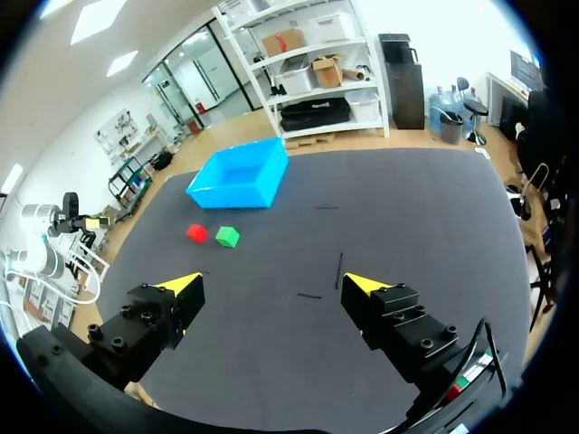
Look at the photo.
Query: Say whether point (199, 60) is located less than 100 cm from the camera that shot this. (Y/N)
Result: N.
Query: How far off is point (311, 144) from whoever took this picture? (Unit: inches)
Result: ~72.6 in.
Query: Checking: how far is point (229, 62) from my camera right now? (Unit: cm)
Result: ~265.7 cm.
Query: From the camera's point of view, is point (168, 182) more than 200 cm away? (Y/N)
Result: N.
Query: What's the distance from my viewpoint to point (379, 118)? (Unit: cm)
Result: ~144.3 cm.
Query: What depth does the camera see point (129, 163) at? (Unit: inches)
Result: ~121.8 in.
